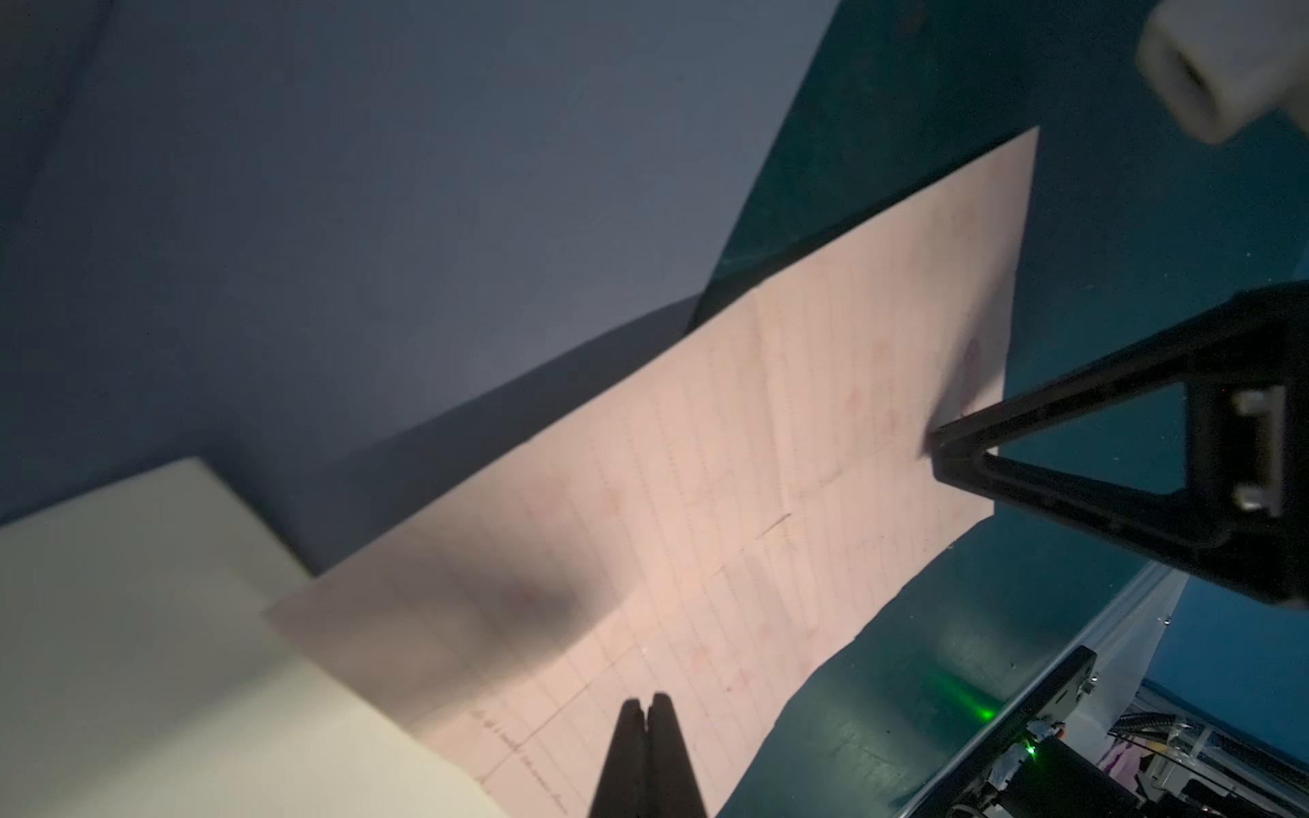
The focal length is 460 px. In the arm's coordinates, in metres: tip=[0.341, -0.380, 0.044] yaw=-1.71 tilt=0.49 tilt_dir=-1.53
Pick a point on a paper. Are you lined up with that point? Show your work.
Paper: pixel (688, 540)
Where the gripper would land: (600, 622)
Offset right in the image ≈ 0.024 m
Offset up in the image ≈ 0.016 m
Image right, in the arm's axes = (cos(yaw), sin(yaw)) = (cos(-1.71), sin(-1.71)) = (-0.139, -0.990)
Image up, in the arm's axes = (-sin(yaw), cos(yaw)) = (0.990, -0.139)
Move = offset right · image right + offset up · image up = 0.024 · (-0.139, -0.990) + 0.016 · (0.990, -0.139) = (0.013, -0.026) m
New position = tip + move = (0.341, -0.380) + (0.013, -0.026) = (0.354, -0.406) m
Length of the move = √(0.013² + (-0.026)²) = 0.029 m
Lined up (within 0.02 m)? 0.029 ≥ 0.02, so no
